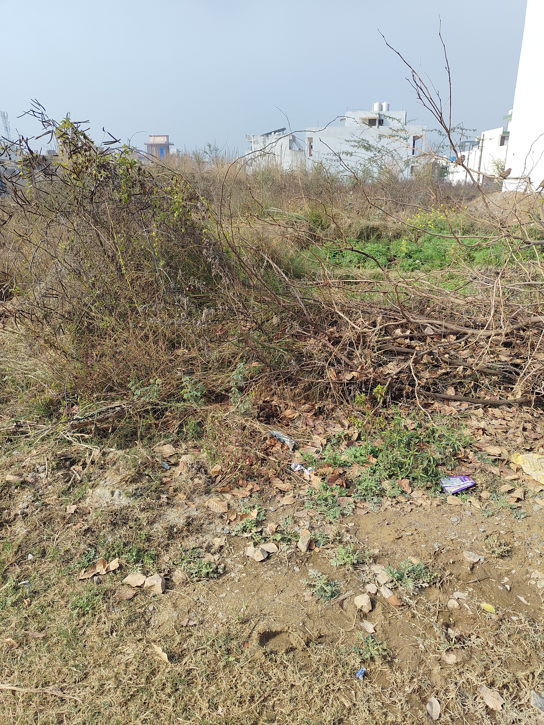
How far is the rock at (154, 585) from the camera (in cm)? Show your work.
Endpoints: (143, 584), (165, 584)
Physical size ≈ 8.4 cm
Apparent size = 165 - 143 = 22 px
Focal length ≈ 500 px
Distance = focal length * physical size / apparent size = 500 * 8.4 / 22 = 190.9 cm
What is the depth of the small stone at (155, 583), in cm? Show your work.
Endpoints: (143, 583), (165, 583)
Physical size ≈ 8.4 cm
Apparent size = 165 - 143 = 22 px
Distance = focal length * physical size / apparent size = 500 * 8.4 / 22 = 190.9 cm
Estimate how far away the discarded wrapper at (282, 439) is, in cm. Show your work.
Endpoints: (272, 430), (293, 447)
Physical size ≈ 16.7 cm
Apparent size = sqrt((293 - 272)^2 + (447 - 430)^2) = 27 px
Distance = focal length * physical size / apparent size = 500 * 16.7 / 27 = 309.3 cm
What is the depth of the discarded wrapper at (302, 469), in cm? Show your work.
Endpoints: (290, 465), (313, 472)
Physical size ≈ 13.3 cm
Apparent size = sqrt((313 - 290)^2 + (472 - 465)^2) = 24 px
Distance = focal length * physical size / apparent size = 500 * 13.3 / 24 = 277.1 cm
